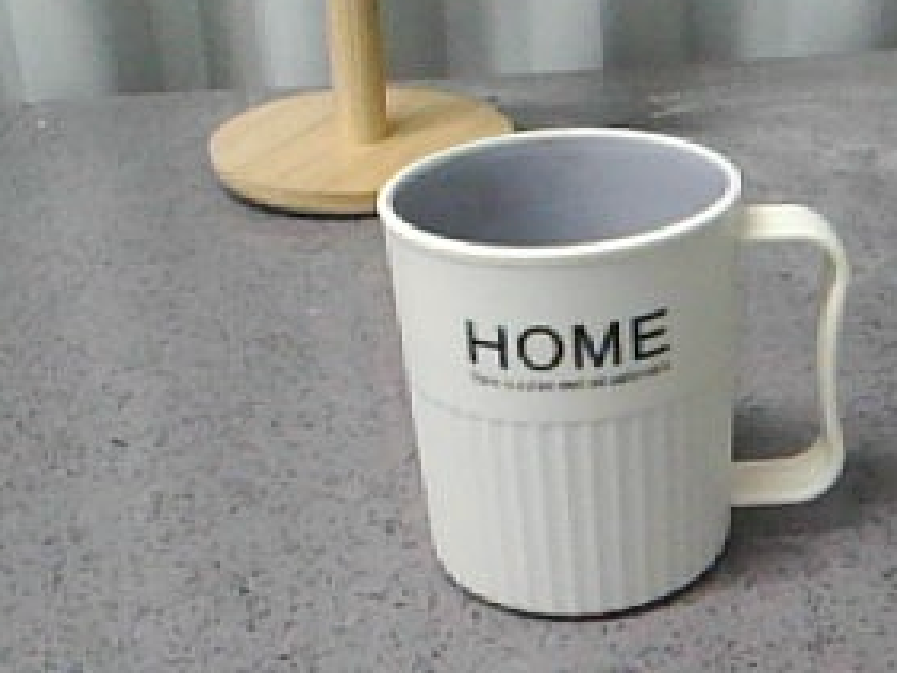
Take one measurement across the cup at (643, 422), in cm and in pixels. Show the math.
Actual size ≈ 11.7 cm
Endpoints: (595, 127), (671, 590)
Size in pixels = sqrt((671 - 595)^2 + (590 - 127)^2) = 469 px
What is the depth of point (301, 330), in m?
0.52
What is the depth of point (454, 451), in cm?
36.2
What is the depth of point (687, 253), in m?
0.34
